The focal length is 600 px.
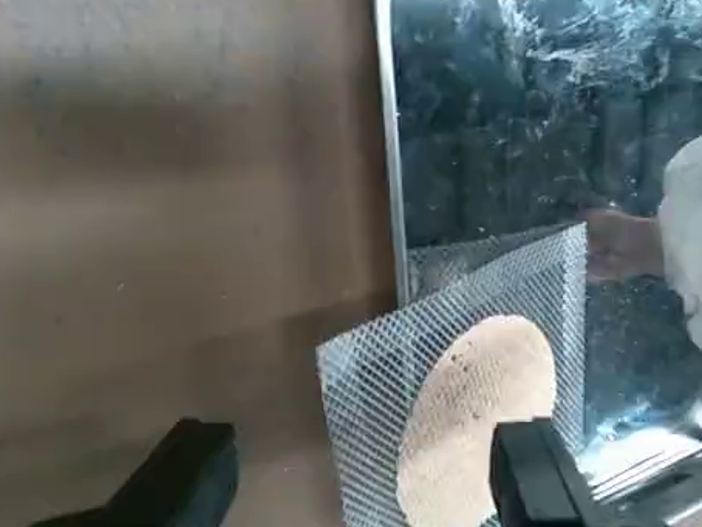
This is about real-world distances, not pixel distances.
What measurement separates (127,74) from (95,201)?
3.4cm

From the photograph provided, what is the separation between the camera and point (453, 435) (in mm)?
201

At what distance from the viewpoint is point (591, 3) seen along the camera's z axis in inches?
7.67

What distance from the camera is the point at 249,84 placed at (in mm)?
165

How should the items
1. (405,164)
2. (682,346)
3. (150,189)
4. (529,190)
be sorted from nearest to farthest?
(150,189) < (405,164) < (529,190) < (682,346)

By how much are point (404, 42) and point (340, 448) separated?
0.120 metres

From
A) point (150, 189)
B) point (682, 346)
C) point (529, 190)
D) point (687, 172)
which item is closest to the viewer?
point (150, 189)

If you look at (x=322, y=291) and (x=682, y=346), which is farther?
(x=682, y=346)

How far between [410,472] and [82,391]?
0.328 feet

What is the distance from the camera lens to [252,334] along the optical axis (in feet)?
0.616

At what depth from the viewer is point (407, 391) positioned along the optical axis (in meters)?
0.184

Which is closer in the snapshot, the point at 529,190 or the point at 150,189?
the point at 150,189

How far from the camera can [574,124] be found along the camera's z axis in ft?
0.681

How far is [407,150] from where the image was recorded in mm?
187

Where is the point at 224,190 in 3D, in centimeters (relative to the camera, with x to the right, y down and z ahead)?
(-3.5, -2.1, 17.1)

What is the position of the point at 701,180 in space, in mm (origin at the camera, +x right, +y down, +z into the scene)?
(149, -36, 240)

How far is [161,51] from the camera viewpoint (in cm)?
15.5

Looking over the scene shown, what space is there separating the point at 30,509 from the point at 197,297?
0.075 metres

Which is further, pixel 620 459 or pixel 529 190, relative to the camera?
pixel 620 459

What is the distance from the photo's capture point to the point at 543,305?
22.1cm

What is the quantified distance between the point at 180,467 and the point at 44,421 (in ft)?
0.248

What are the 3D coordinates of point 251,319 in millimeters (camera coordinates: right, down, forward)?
(-30, 17, 186)
